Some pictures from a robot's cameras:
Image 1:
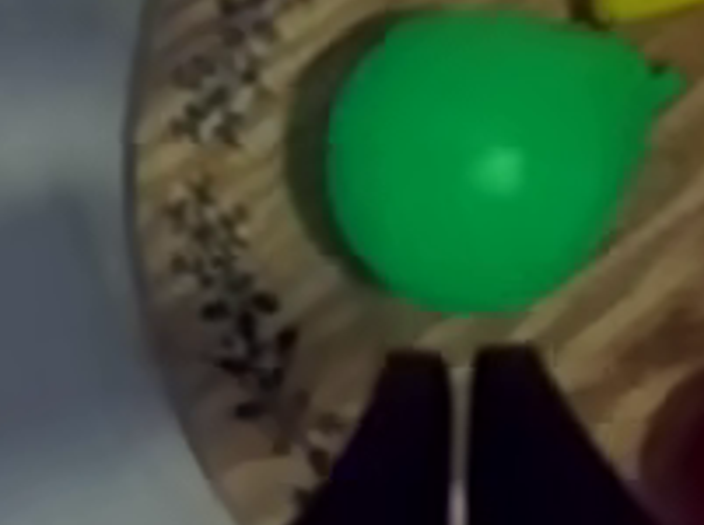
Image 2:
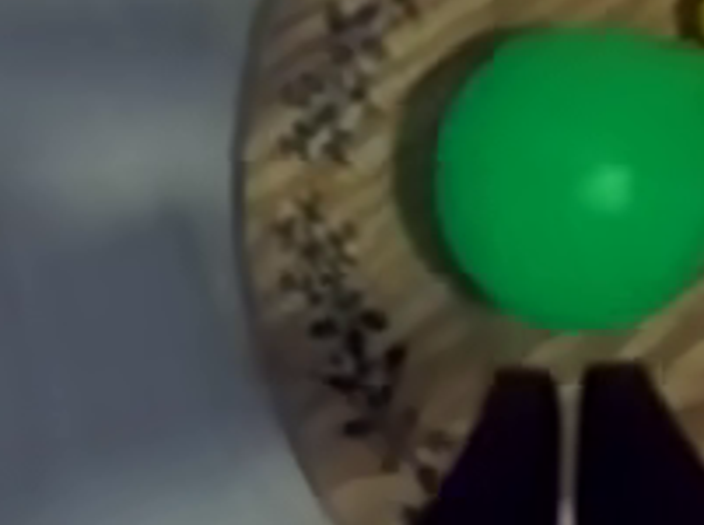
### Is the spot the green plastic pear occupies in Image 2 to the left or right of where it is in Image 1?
right

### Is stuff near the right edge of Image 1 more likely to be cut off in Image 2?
yes

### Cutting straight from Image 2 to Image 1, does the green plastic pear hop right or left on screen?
left

